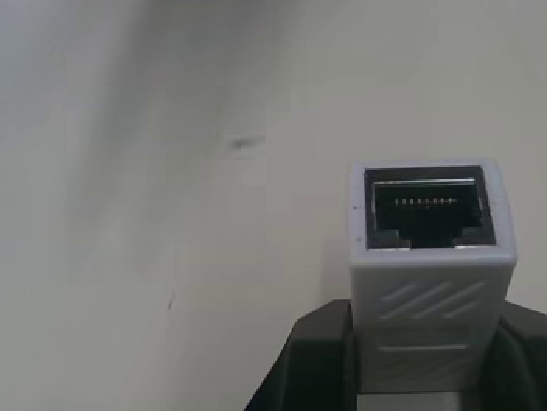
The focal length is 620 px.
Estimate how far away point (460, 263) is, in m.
0.074
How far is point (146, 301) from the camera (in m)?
0.112
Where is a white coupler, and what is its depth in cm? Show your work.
Pixel: (428, 268)
Edges: (352, 278), (512, 274)
Apparent size = sqrt((512 - 352)^2 + (278 - 274)^2) = 160 px
Actual size: about 2.0 cm
Depth = focal length * actual size / apparent size = 620 * 2.0 / 160 = 7.8 cm
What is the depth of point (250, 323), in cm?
10.7
